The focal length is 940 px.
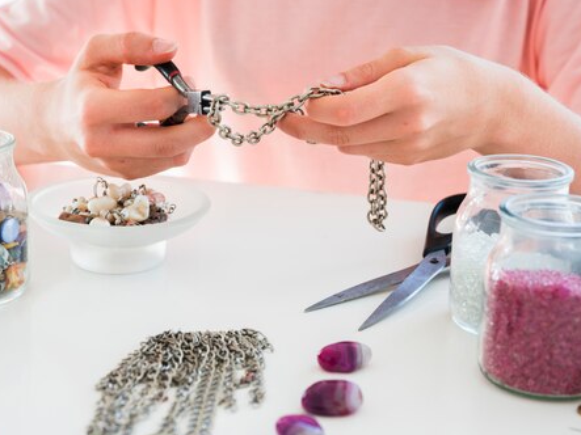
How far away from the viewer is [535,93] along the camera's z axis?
106 centimetres

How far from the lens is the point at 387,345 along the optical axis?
81 centimetres

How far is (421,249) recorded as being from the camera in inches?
40.4

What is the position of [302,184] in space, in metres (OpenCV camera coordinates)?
(0.02, -0.05, 1.44)

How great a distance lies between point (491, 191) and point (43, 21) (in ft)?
2.62

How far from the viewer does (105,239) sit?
0.92 meters

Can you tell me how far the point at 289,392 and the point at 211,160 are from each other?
2.74 ft

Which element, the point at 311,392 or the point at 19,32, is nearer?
the point at 311,392

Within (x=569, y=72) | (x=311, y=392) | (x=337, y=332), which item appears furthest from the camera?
(x=569, y=72)

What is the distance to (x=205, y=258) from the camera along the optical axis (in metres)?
0.99

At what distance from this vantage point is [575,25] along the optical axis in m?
1.32

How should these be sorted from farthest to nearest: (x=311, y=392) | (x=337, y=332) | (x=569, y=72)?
(x=569, y=72) → (x=337, y=332) → (x=311, y=392)

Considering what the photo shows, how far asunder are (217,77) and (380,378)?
77 cm

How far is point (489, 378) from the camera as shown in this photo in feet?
2.43

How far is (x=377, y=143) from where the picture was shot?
3.08ft

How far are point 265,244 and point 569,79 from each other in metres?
0.55

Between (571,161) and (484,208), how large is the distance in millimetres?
317

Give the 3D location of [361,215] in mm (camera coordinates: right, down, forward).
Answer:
(84, -2, 1123)

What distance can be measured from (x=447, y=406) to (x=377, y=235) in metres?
0.37

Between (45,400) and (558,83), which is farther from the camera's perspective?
(558,83)

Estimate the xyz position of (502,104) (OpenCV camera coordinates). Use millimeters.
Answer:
(231, -123, 1023)

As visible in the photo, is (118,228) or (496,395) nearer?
(496,395)

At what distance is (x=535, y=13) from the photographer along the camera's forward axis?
136 cm
